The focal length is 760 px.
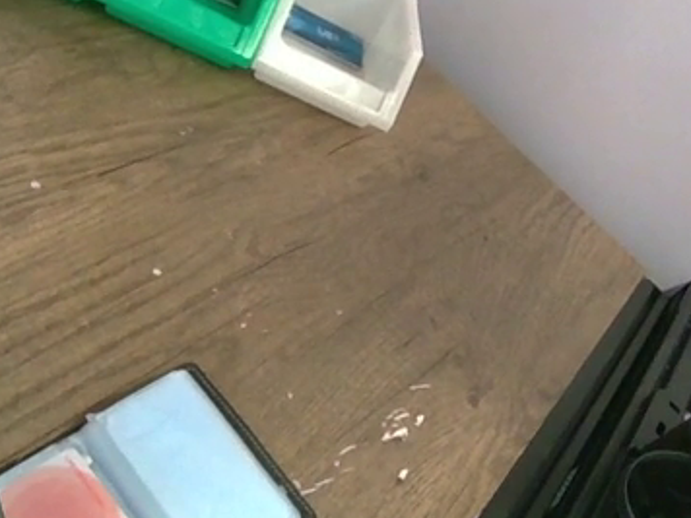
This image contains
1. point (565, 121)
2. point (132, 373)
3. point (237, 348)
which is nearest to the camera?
point (132, 373)

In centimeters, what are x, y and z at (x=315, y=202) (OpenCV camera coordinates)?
(-2.2, -4.1, 54.5)

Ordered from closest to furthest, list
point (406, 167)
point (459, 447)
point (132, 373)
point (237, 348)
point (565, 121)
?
1. point (132, 373)
2. point (237, 348)
3. point (459, 447)
4. point (406, 167)
5. point (565, 121)

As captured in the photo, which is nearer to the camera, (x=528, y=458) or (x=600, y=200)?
(x=528, y=458)

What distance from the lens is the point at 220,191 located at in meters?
0.51

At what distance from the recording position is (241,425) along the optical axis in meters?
0.39

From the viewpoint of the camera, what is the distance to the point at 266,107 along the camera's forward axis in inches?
23.14

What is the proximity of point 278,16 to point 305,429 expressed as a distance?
0.30 m

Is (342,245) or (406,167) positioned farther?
(406,167)

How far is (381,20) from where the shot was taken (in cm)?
69.3

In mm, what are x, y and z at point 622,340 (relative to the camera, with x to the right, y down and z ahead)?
(228, 67, 629)

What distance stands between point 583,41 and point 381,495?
1.670 feet

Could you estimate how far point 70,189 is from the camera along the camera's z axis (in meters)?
0.44

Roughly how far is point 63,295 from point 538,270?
1.270 ft

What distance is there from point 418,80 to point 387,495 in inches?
17.48

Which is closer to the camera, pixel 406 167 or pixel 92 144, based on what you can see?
pixel 92 144

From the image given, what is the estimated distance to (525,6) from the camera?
749 mm

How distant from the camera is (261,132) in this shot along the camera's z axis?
56.5 centimetres

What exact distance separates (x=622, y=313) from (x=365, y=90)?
293 mm

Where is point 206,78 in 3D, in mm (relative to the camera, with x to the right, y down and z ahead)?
(-106, -138, 575)

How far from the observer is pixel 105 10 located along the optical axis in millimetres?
551

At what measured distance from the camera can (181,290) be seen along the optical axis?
0.44 meters

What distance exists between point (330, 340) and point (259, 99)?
8.67 inches
